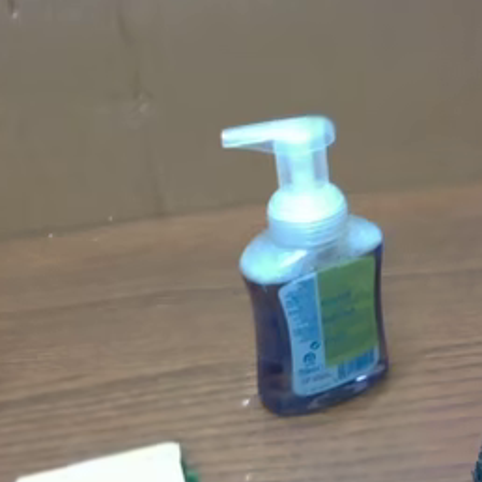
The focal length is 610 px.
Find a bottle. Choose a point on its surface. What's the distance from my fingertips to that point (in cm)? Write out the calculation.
Where the fingertips would meet: pixel (180, 450), depth ≈ 9.5 cm
Bottle: pixel (312, 258), depth ≈ 31.7 cm
Ahead = object depth − fingertip depth = 31.7 − 9.5 = 22.2 cm
Right of the fingertips ≈ 6.9 cm
Down from the fingertips ≈ -1.8 cm
Straight-line distance = √(ahead² + right² + down²) = √(22.2² + 6.9² + (-1.8)²) = 23.3 cm
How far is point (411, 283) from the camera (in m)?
0.46
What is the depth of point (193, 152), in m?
0.62
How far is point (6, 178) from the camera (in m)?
0.65
